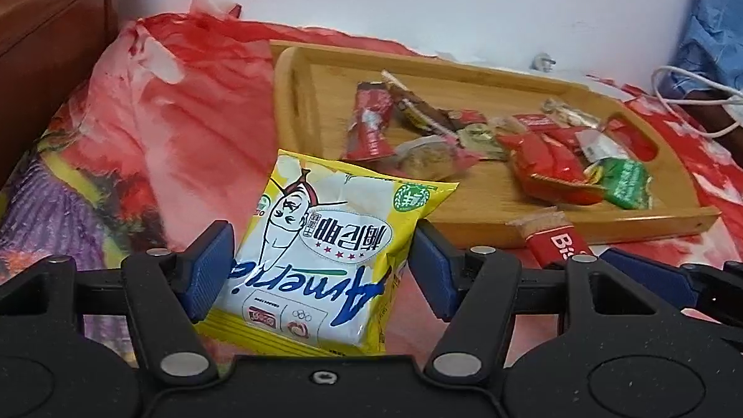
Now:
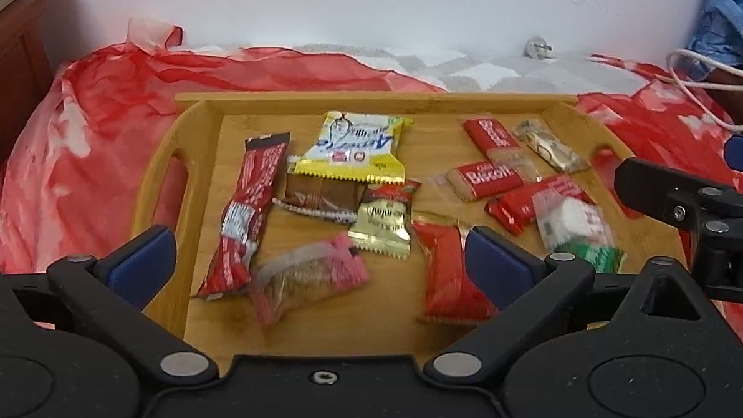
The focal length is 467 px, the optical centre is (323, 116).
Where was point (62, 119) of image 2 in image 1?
[140, 56]
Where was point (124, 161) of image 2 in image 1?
[224, 86]
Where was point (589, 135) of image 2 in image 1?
[604, 107]
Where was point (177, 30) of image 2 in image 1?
[237, 7]
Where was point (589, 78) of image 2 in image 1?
hidden
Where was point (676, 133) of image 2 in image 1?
[664, 128]
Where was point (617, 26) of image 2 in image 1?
[609, 51]
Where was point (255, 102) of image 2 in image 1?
[339, 55]
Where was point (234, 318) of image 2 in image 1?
hidden
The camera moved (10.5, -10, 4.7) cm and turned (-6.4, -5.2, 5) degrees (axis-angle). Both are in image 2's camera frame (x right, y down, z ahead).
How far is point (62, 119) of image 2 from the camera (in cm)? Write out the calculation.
Same point in image 1: (140, 56)
Lens distortion: too large to triangulate
Depth ≈ 40.1 cm
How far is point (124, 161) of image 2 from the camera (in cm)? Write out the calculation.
Same point in image 1: (224, 86)
Lens distortion: too large to triangulate
Depth ≈ 35.2 cm
